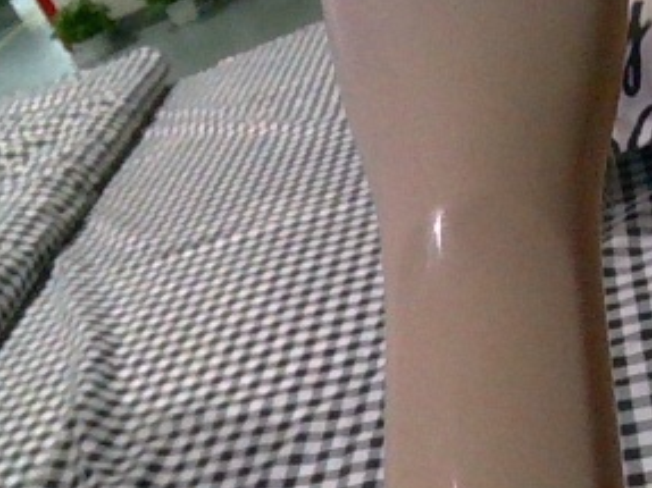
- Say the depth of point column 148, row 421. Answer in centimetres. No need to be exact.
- Somewhere near 76 cm.
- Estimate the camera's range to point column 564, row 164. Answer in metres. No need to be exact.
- 0.10 m or so.
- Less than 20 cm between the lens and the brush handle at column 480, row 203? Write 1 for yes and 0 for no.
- 1
